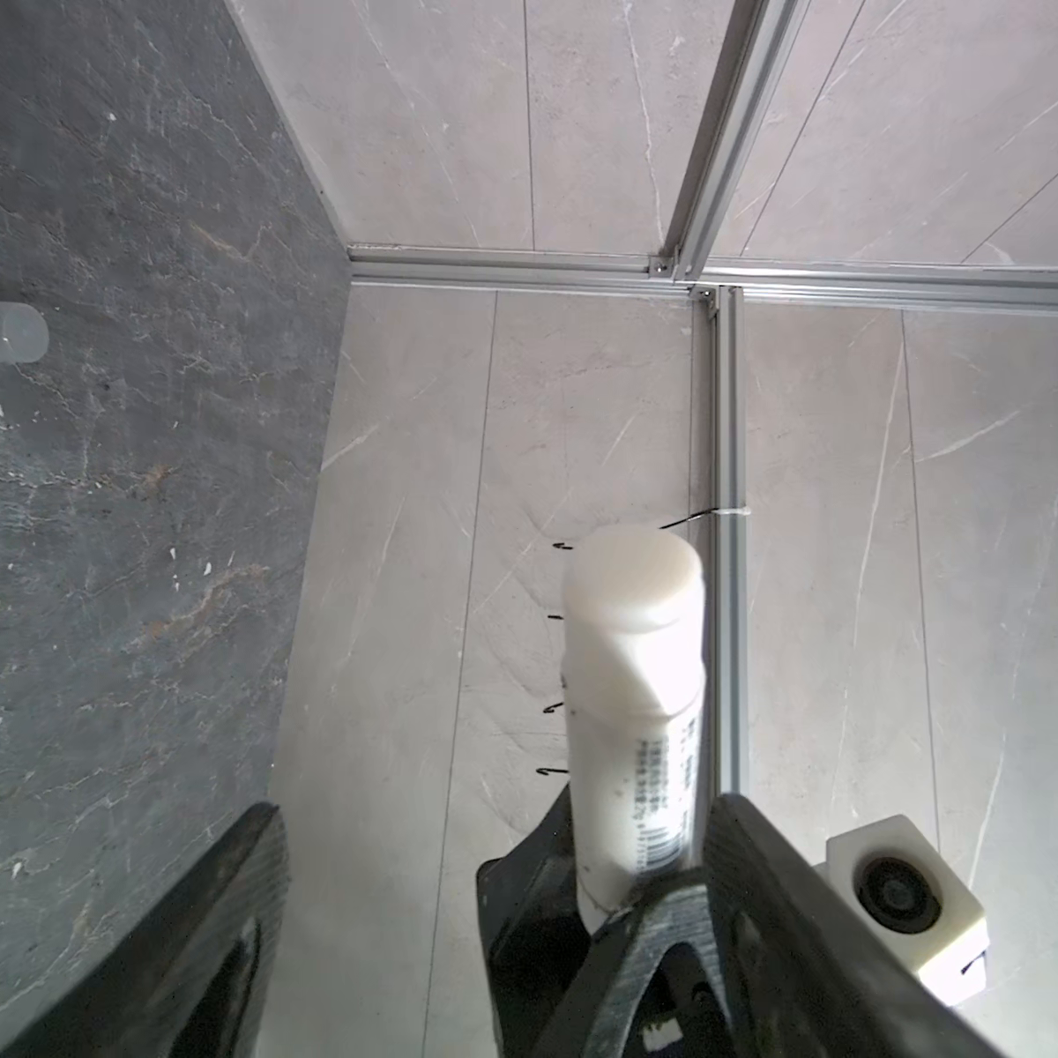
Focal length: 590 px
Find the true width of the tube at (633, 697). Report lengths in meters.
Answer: 0.023 meters.
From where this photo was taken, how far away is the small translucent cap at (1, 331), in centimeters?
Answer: 26.2 centimeters.
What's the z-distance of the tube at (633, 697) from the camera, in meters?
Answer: 0.093 meters.
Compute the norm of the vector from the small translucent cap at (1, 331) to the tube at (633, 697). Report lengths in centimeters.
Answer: 31.2 centimeters.
